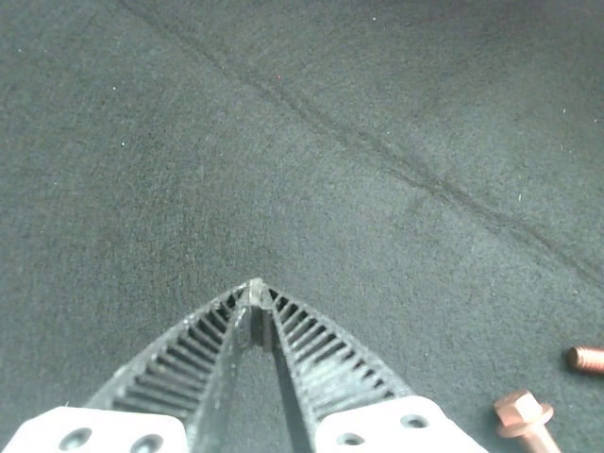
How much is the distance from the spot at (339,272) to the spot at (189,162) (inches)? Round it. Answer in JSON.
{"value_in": 3}

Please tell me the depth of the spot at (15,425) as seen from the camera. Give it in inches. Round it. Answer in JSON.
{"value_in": 6}

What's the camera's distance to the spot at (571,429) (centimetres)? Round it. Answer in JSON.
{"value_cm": 15}

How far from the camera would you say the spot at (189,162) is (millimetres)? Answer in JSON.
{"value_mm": 196}

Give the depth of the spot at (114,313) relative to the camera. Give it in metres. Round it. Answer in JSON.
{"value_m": 0.17}

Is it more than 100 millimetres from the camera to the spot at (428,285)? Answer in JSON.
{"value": true}

